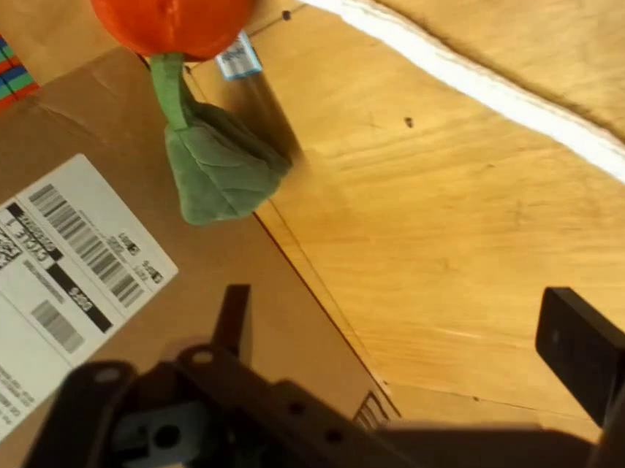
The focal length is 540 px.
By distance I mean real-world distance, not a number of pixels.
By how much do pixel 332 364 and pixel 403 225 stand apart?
164mm

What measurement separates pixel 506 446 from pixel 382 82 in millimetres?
217

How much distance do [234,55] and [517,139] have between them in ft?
0.561

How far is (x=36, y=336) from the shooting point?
0.303 m

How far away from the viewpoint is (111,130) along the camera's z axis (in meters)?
0.354

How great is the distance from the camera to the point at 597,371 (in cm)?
13.2

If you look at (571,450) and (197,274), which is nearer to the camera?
(571,450)

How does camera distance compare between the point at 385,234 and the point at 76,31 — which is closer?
the point at 385,234

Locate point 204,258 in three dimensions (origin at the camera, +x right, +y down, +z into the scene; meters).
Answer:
(-0.078, 0.018, 0.382)

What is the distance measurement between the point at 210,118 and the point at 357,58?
0.300 ft

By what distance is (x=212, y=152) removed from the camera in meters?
0.292

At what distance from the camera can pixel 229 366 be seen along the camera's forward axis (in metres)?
0.111

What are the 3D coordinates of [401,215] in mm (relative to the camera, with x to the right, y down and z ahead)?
(55, -12, 331)

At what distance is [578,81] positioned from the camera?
22.3 cm

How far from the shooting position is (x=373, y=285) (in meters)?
0.393

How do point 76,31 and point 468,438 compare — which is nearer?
point 468,438

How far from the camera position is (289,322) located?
42.3cm
